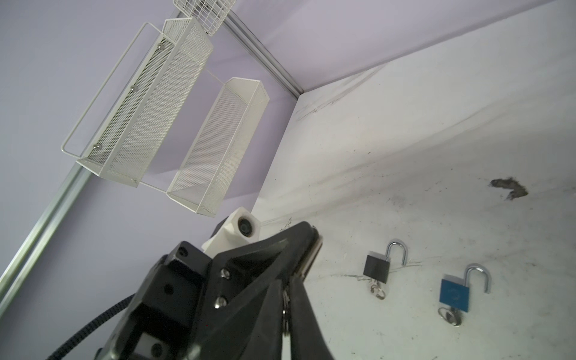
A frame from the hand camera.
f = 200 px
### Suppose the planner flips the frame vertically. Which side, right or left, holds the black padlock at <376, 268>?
right

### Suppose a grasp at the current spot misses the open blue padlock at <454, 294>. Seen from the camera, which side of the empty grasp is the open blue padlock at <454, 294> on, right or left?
right

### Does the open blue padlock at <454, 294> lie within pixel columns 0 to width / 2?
no

